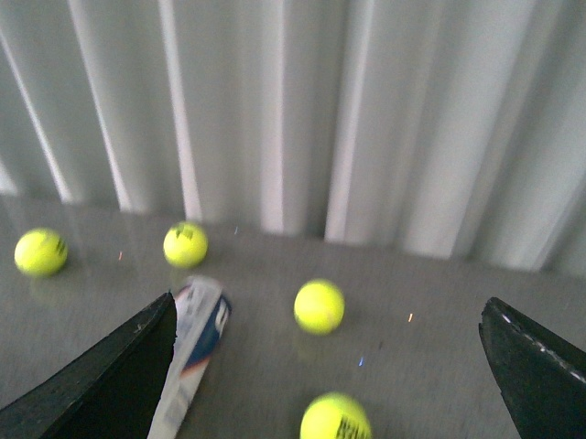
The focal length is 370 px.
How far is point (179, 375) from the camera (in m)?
0.367
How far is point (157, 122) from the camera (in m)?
0.645
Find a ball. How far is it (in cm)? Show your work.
Pixel: (41, 251)
Edge pixels: (41, 228), (41, 276)
Size in the image = 276 - 228 = 48 px
Real size ≈ 7.5 cm
Depth = focal length × real size / size in the image = 370 × 7.5 / 48 = 57.8 cm
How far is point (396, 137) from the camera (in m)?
0.574
